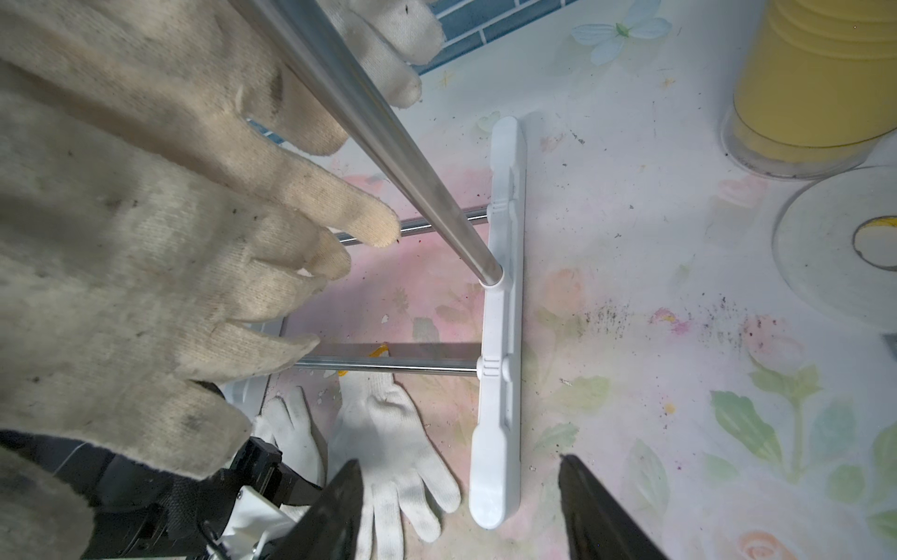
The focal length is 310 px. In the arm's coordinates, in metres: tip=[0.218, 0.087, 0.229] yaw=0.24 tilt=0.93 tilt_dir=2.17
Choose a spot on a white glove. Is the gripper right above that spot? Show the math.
White glove: at (378, 430)
Where the gripper would land: (559, 442)
Error right in the image ≈ -0.188 m
Error up in the image ≈ 0.007 m
Image right, in the arm's axes = (cos(yaw), sin(yaw)) = (cos(0.24), sin(0.24)) = (0.971, 0.238)
Image up, in the arm's axes = (-sin(yaw), cos(yaw)) = (-0.238, 0.971)
Move = error right × image right + error up × image up = -0.188 × (0.971, 0.238) + 0.007 × (-0.238, 0.971) = (-0.184, -0.038) m
New position = tip + move = (0.218, 0.087) + (-0.184, -0.038) = (0.034, 0.049) m
Length of the move = √((-0.184)² + (-0.038)²) = 0.188 m
Lined up (within 0.02 m)? 0.188 ≥ 0.02, so no
